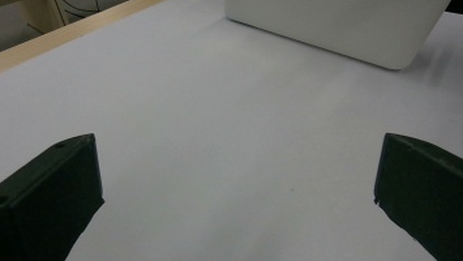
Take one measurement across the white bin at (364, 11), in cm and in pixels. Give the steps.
Real size ≈ 25.8 cm
Edge pixels: (228, 17), (438, 17)
Apparent size = 438 - 228 = 210 px
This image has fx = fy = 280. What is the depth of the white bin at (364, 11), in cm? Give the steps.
Distance = focal length · real size / apparent size = 280 · 25.8 / 210 = 34.4 cm
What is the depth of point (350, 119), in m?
0.286
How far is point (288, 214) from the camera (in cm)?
21.1
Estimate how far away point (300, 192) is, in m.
0.224
